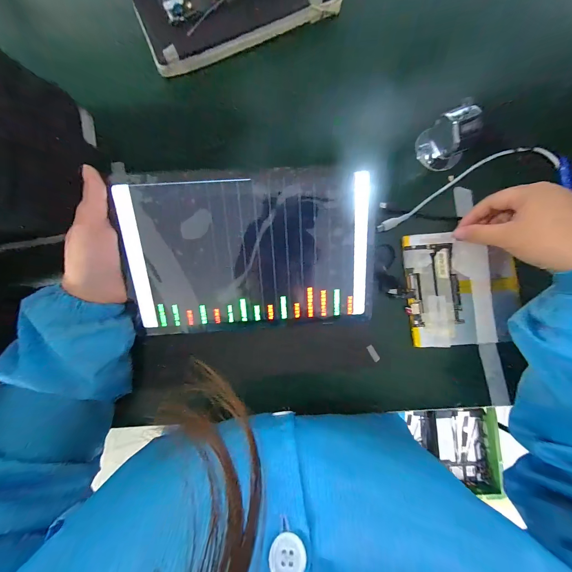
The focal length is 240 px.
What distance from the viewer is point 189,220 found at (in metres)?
0.22

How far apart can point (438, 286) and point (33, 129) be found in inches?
17.18

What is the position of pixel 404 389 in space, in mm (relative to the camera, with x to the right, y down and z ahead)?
(131, 114, 270)

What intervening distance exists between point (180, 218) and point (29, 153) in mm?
154

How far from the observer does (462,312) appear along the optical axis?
27.5cm

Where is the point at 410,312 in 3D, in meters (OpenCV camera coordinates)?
(0.140, 0.030, 0.274)

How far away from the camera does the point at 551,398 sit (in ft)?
0.71

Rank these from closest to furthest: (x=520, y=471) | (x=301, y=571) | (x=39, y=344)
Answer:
1. (x=301, y=571)
2. (x=39, y=344)
3. (x=520, y=471)

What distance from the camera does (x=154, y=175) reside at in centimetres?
20.7

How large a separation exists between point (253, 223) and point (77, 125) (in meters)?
0.25

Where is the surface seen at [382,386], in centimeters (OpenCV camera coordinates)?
(10.6, 11.0, 26.8)

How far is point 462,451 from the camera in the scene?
76.3cm

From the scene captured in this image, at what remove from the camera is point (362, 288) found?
246 millimetres

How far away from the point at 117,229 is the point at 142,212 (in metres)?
0.03

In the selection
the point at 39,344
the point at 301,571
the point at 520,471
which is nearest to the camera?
the point at 301,571

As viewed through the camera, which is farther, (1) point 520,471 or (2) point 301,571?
(1) point 520,471

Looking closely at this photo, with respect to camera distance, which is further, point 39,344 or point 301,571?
point 39,344

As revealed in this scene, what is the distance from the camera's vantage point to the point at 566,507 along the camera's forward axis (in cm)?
19.9

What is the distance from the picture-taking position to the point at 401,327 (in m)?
0.28

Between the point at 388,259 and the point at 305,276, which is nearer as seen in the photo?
the point at 305,276

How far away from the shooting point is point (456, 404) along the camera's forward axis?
0.884ft

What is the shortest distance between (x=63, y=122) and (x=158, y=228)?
0.18 metres

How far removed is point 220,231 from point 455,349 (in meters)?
0.28
